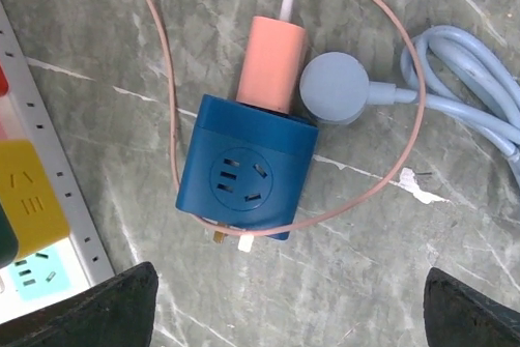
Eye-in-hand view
**Question:** Determine if the end effector, advanced 4 cm along its pointing direction, would still be short of the blue socket seen at (246, 178). Write 1 for yes and 0 for no.
**Answer:** 1

**Question:** Relative to my fingertips, how far to the side is the blue socket seen at (246, 178)?
**Answer:** Left 2.5 cm.

